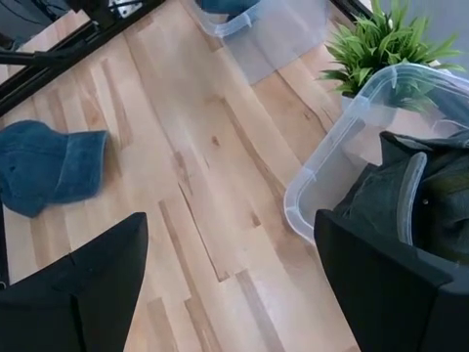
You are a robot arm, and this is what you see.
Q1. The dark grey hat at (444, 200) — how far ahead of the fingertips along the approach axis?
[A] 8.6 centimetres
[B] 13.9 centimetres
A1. B

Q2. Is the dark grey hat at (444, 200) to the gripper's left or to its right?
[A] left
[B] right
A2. B

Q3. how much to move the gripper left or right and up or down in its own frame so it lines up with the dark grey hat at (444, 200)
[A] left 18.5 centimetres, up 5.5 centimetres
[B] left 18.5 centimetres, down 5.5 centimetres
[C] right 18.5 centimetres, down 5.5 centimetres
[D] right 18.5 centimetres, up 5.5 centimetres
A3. C

